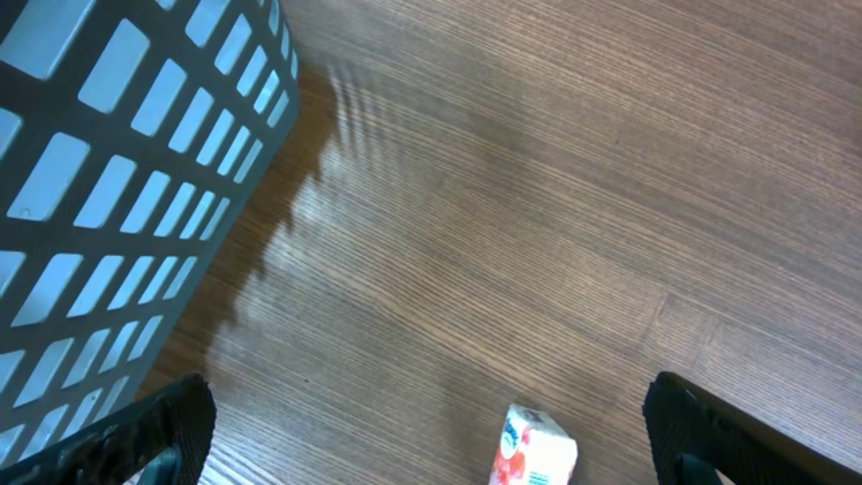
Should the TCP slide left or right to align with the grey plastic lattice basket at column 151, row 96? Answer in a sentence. With respect to the fingers, the grey plastic lattice basket at column 151, row 96 is located on the left.
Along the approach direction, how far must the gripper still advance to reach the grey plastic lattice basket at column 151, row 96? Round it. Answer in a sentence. Depth-wise, along the approach, the grey plastic lattice basket at column 151, row 96 lies in front of the fingers by 0.08 m.
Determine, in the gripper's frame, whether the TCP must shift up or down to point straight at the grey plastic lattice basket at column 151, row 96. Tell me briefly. You'd move up.
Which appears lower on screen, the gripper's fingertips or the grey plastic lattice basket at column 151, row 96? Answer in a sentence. The gripper's fingertips are lower in the frame.
